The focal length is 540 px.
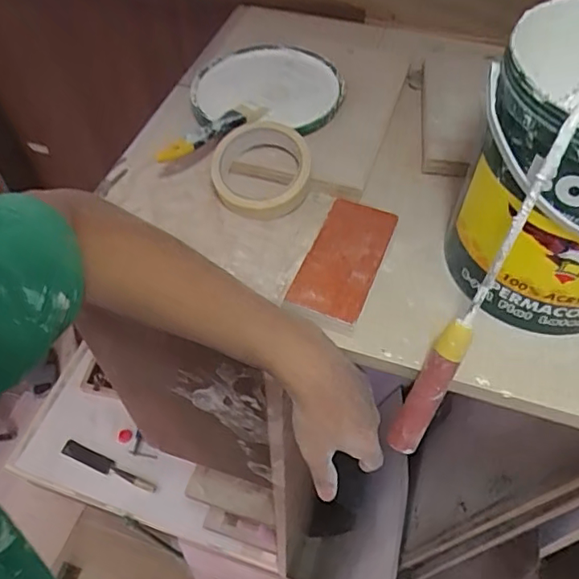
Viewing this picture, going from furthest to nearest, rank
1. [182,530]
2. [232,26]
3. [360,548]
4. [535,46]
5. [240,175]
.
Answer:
[360,548], [182,530], [232,26], [240,175], [535,46]

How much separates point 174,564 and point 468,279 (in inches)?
76.76

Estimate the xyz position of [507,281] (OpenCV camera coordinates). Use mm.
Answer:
(173, -6, 428)

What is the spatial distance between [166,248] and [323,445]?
0.662ft

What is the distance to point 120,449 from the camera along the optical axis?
5.031ft

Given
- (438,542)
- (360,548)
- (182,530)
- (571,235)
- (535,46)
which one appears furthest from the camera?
(360,548)

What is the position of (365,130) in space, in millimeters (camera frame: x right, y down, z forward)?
(80, -168, 570)

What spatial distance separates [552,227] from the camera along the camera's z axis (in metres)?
0.369

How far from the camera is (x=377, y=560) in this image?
5.239 ft

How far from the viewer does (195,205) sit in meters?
0.522

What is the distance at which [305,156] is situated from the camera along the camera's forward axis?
50.9 centimetres

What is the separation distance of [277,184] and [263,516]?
29.78 inches

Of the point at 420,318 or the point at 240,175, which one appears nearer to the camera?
the point at 420,318

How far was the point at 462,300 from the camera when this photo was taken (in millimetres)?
468

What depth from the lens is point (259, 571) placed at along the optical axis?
59.72 inches

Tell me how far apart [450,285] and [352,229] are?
100 millimetres

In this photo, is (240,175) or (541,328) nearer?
(541,328)

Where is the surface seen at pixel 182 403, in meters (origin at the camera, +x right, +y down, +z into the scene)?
(-0.130, 0.138, 0.653)

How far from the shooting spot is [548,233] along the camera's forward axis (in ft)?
1.229

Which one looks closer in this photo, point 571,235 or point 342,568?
point 571,235

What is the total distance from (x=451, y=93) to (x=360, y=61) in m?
0.107

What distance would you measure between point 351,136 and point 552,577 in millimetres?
1852

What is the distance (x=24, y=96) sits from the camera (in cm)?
111.4
